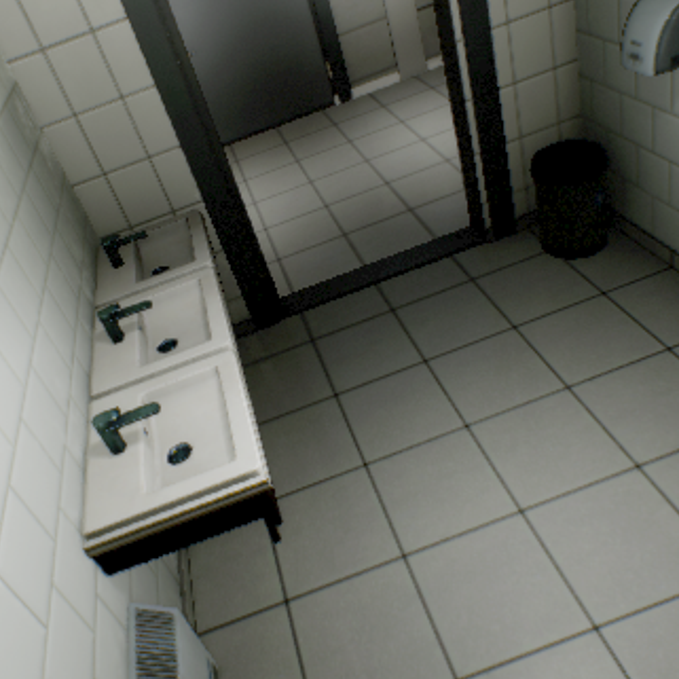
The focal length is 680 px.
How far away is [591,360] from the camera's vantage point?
3.36 metres

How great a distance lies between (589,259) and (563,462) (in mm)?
1437

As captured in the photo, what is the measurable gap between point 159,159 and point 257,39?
335cm

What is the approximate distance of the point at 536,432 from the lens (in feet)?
10.2

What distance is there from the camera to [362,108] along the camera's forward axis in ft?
21.3

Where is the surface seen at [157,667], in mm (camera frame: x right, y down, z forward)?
(-552, 966, 2067)

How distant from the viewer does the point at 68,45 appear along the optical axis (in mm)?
2963

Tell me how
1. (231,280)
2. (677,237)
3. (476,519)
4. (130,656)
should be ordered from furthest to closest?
(231,280)
(677,237)
(476,519)
(130,656)

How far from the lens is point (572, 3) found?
355cm

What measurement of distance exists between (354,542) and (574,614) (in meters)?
0.85

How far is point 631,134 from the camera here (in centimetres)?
357

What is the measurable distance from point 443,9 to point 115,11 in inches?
65.6

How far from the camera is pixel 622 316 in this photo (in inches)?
139

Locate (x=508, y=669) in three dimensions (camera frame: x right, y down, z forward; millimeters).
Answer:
(547, 1083, 2426)

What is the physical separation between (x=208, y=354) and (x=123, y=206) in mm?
1424

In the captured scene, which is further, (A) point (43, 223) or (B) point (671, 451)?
(B) point (671, 451)

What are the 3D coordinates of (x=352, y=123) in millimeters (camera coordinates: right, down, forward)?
(102, -2059, 6274)

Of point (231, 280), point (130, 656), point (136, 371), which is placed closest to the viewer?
point (130, 656)

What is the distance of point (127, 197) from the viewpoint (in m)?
3.47

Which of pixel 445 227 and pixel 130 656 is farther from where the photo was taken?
pixel 445 227

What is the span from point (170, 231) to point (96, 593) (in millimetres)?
1935

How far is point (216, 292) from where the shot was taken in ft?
9.11

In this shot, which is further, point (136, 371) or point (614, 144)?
point (614, 144)
